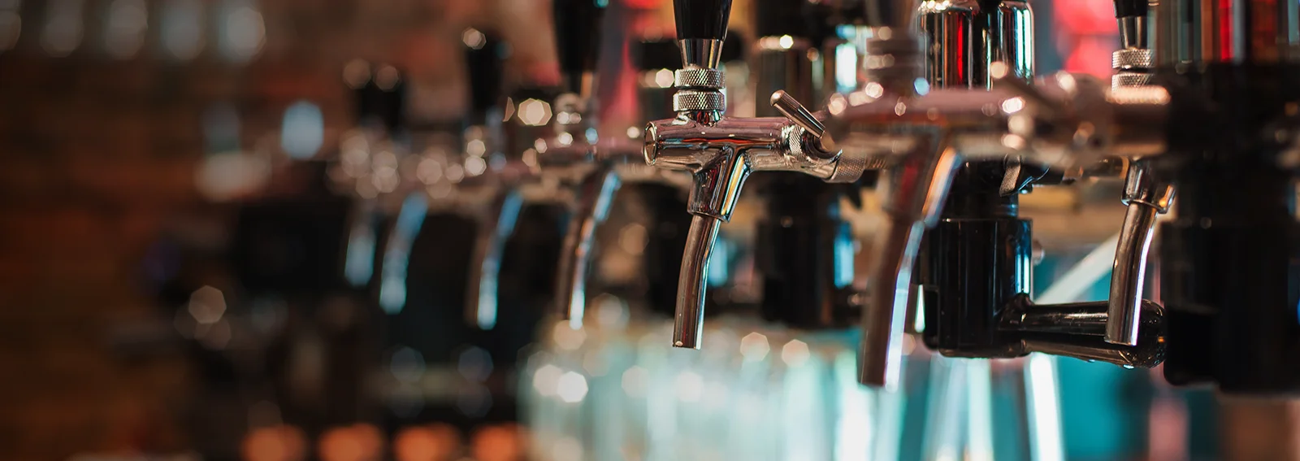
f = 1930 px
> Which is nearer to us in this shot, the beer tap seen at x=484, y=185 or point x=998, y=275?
Point x=998, y=275.
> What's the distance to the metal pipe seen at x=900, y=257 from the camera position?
Roughly 89.2cm.
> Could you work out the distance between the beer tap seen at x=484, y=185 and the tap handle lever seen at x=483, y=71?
Roughly 9.9cm.
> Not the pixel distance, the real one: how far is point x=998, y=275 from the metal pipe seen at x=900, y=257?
Roughly 14.9cm.
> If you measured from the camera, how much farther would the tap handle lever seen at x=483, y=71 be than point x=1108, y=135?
Roughly 56.1cm.
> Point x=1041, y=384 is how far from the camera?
Roughly 120.1cm.
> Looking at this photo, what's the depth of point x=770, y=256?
Roughly 119.6cm.
